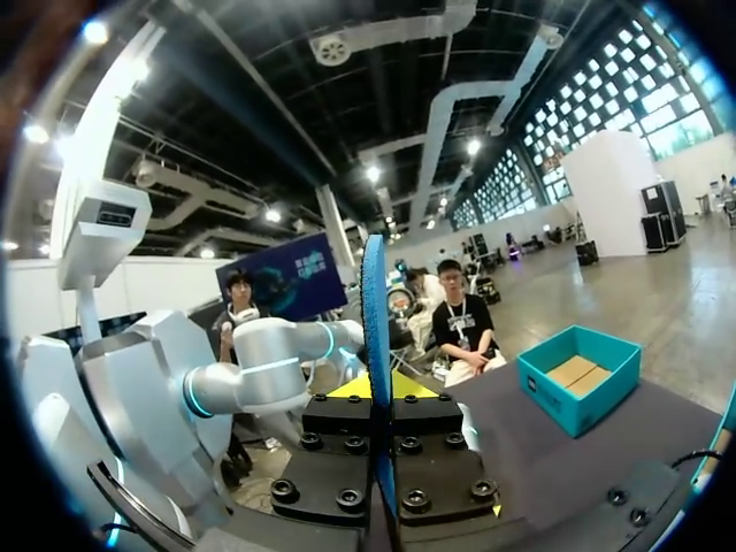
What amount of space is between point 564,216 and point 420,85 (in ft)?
18.017

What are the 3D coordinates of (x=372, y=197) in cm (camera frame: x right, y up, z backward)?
(-37.1, 264.1, -715.1)

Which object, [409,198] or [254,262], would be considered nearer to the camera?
[254,262]

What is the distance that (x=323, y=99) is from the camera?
3520 millimetres

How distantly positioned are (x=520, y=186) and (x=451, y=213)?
2520 mm

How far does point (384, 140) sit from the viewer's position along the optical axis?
214.25 inches

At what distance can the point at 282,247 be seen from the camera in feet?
6.087

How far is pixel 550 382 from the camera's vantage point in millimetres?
516

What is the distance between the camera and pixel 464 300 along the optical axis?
1814 millimetres

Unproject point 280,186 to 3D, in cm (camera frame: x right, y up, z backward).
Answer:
(-271.4, 250.5, -556.2)

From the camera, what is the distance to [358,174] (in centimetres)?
634.9

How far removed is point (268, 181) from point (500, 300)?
602.7cm

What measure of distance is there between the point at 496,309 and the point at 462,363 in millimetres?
2932

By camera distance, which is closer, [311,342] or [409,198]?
[311,342]

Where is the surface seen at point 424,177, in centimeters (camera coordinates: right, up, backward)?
(121.8, 313.6, -668.2)

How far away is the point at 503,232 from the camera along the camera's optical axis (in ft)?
22.849

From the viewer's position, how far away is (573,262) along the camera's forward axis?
4.698 meters

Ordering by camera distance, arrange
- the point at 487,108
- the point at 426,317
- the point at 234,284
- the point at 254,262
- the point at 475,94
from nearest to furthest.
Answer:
the point at 234,284, the point at 254,262, the point at 426,317, the point at 475,94, the point at 487,108

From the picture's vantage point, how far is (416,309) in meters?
3.251

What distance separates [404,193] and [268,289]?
623.6 centimetres

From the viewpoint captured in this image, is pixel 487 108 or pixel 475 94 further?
pixel 487 108

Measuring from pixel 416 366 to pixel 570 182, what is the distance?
5528mm

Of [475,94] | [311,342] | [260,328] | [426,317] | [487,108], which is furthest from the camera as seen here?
[487,108]
